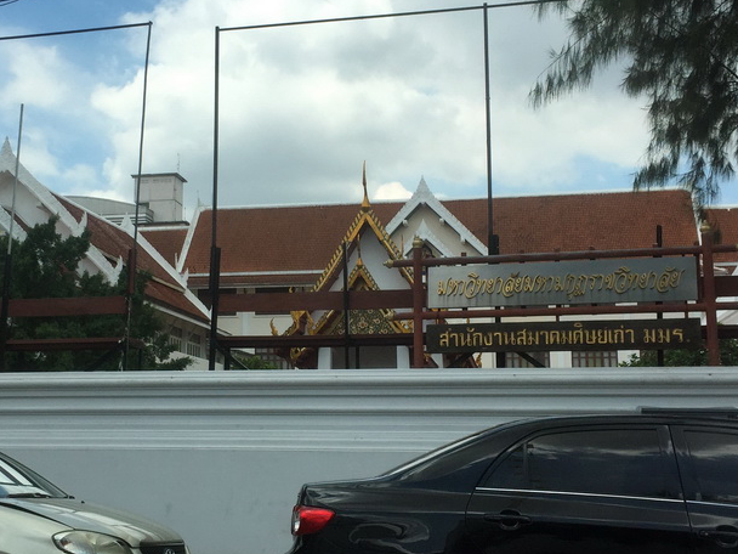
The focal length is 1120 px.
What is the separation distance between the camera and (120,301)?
36.6 ft

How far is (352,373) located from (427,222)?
26675 millimetres

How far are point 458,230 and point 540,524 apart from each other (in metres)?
29.6

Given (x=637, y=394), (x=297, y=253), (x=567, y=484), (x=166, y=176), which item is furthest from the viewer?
(x=166, y=176)

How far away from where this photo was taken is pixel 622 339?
10.2m

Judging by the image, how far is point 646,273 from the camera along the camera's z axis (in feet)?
34.0

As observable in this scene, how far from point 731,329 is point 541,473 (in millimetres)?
5400

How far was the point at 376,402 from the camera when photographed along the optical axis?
9990 millimetres

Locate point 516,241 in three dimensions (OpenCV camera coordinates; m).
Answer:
(4.72, -1.15, 36.35)

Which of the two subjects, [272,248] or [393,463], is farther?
[272,248]

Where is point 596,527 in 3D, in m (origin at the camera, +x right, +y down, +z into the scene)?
(1.12, 1.24, 5.60)

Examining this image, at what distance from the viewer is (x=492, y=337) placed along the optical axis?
34.5 ft

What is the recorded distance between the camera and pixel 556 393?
9.72m

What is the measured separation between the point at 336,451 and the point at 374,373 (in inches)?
30.4

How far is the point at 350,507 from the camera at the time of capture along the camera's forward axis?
582cm

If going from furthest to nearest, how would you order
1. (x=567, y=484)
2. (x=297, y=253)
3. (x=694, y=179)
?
(x=297, y=253) > (x=694, y=179) > (x=567, y=484)

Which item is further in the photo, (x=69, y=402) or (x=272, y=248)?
(x=272, y=248)

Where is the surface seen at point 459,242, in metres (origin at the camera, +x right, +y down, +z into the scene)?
(2.85, -1.09, 35.78)

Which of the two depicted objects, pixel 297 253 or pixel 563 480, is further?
pixel 297 253

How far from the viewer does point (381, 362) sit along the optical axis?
691 inches

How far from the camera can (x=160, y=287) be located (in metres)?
27.1

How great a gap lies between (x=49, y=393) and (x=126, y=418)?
0.85 m

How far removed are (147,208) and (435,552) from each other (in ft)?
152
